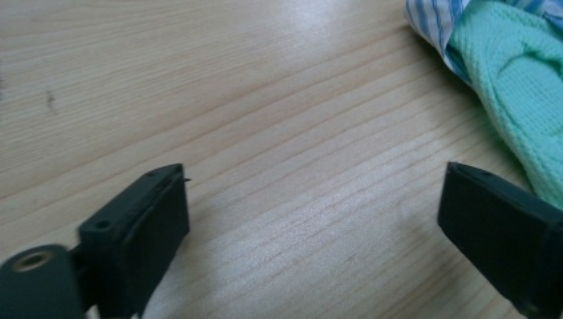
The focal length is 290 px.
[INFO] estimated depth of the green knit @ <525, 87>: 12.9 centimeters
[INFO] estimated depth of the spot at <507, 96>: 12.7 centimeters
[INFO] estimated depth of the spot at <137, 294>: 6.4 centimeters
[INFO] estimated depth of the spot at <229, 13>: 16.0 centimeters
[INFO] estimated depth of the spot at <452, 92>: 13.4 centimeters
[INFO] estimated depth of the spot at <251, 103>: 13.1 centimeters
